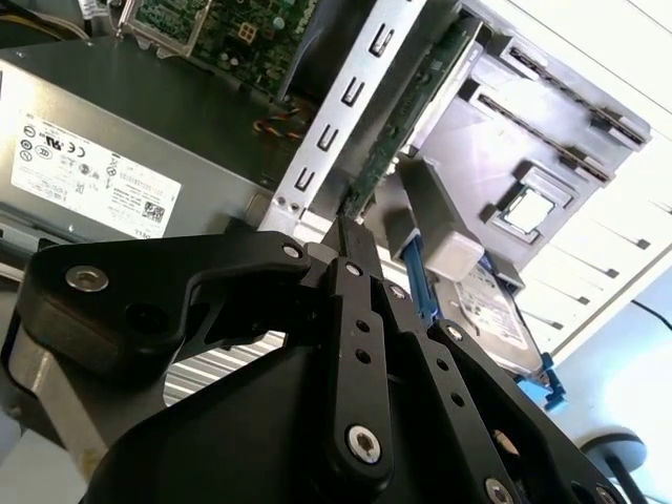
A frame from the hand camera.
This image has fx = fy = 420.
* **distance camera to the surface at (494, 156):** 0.351m
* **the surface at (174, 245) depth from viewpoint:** 0.092m
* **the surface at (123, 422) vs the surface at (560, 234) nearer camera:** the surface at (123, 422)
